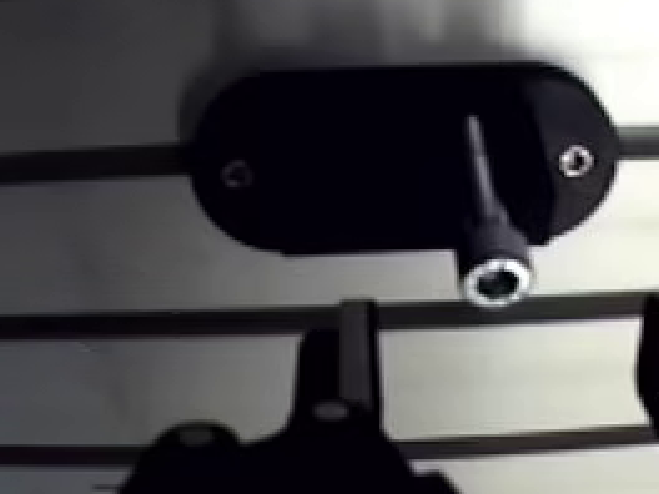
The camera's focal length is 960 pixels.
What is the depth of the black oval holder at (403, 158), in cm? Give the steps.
Actual span ≈ 10.3 cm
Edges: (190, 184), (612, 184)
Span in pixels = 612 - 190 = 422 px
Distance = focal length * actual span / span in pixels = 960 * 10.3 / 422 = 23.4 cm
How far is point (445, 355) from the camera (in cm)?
26.9
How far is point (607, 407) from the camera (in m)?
0.279
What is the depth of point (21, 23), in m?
0.219
